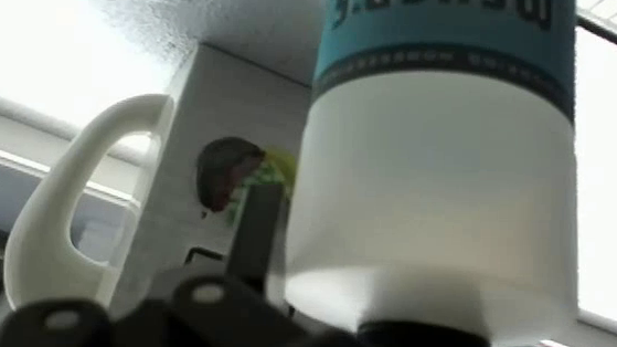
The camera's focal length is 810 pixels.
the point at (106, 22)-the point at (516, 200) closer to camera: point at (516, 200)
the point at (21, 170) vs the point at (355, 144) closest: point at (355, 144)
viewer distance to the point at (214, 54) (millimeters): 419
the point at (342, 95) z-depth (millimeters): 169
the point at (355, 144) → the point at (21, 170) length (millimeters): 462
the point at (140, 242) depth (from camera) (millimeters): 368
